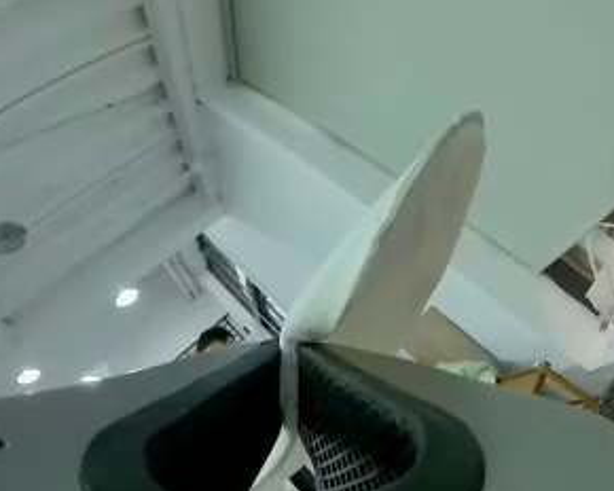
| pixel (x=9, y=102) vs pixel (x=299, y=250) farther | pixel (x=299, y=250) |
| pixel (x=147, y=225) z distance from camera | 2.3 meters |
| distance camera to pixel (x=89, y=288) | 2.0 meters |
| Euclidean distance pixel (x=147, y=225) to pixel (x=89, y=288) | 0.6 meters |
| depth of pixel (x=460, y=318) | 1.3 meters |
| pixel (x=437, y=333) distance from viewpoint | 1.5 meters |
